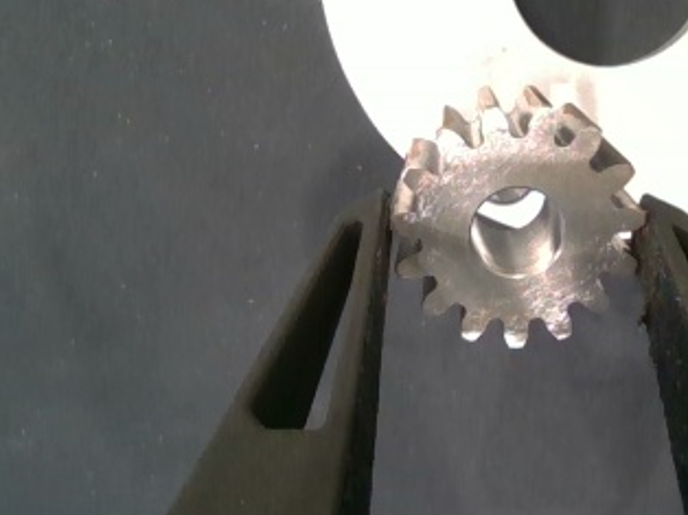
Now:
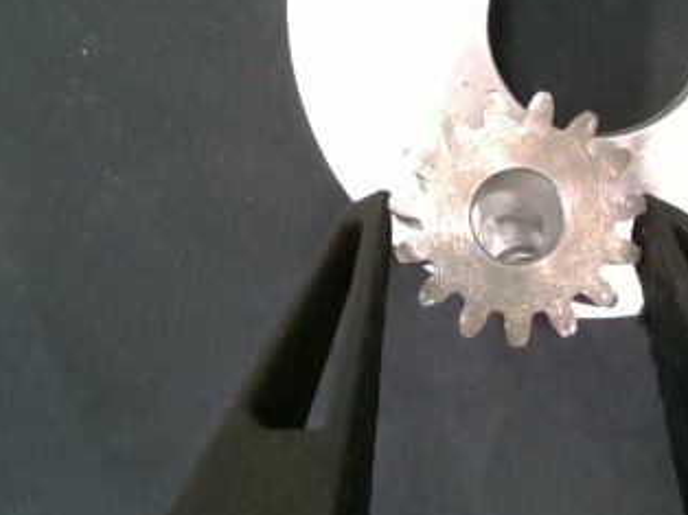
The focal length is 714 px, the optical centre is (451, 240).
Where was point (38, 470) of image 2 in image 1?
[34, 403]
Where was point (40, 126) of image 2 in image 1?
[56, 64]
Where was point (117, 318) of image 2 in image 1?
[121, 257]
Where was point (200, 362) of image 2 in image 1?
[200, 303]
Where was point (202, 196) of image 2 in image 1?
[211, 140]
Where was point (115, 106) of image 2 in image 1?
[130, 49]
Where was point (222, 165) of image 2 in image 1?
[232, 112]
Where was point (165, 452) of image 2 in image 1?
[160, 390]
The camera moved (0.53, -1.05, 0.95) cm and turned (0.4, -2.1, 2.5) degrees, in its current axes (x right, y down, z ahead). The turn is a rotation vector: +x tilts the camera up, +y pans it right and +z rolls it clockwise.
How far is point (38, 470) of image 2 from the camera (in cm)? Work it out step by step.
Same point in image 1: (34, 403)
Lens distortion: small
Without the rotation = (34, 403) rotated by (-0.4, 2.1, -2.5) degrees = (75, 422)
Disparity in y = 422 - 470 = -48 px
Pixels from centre = 422 - 240 = 182 px
Depth = (focal length * move down - pixels from centre * move ahead) / disparity = (714 * (-1.05) - 182 * 0.95) / (-48) = (-749.7 - 172.9) / (-48) = -922.6 / (-48) = 19.2 cm
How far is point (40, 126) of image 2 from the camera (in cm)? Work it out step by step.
Same point in image 1: (56, 64)
Lens distortion: small
Without the rotation = (56, 64) rotated by (-0.4, 2.1, -2.5) degrees = (83, 89)
Disparity in x = 83 - 40 = 43 px
Pixels from centre = 83 - 451 = -368 px
Depth = (focal length * move right - pixels from centre * move ahead) / disparity = (714 * 0.53 - (-368) * 0.95) / 43 = (378.42 - (-349.6)) / 43 = 728.02 / 43 = 16.9 cm
